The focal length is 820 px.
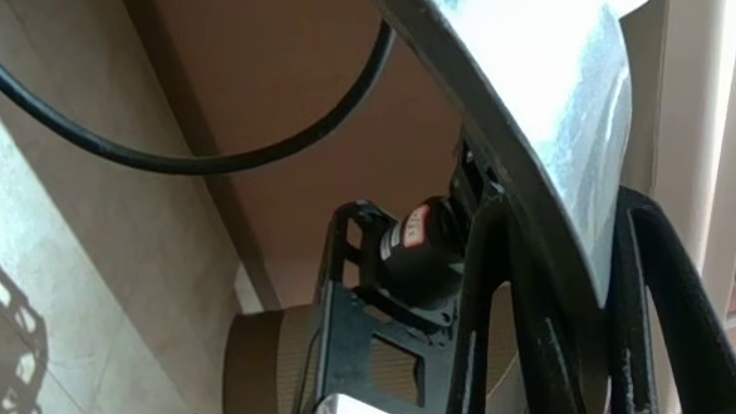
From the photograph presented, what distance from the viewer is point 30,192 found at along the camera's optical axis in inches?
37.28

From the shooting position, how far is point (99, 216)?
106.0 centimetres

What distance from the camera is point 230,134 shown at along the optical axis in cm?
129.7

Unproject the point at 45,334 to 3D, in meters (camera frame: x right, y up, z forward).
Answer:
(-0.344, -0.141, 0.941)

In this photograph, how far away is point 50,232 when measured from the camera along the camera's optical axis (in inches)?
38.20

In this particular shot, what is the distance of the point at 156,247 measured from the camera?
117.7 cm

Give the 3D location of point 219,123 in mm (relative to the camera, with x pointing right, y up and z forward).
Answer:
(-217, 121, 1284)

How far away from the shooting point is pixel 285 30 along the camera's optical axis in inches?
45.60

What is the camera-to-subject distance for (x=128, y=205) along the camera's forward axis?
44.16 inches

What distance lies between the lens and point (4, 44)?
919mm

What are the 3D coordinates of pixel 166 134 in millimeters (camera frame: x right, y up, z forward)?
(-285, 101, 1248)

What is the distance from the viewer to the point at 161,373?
115.9 centimetres
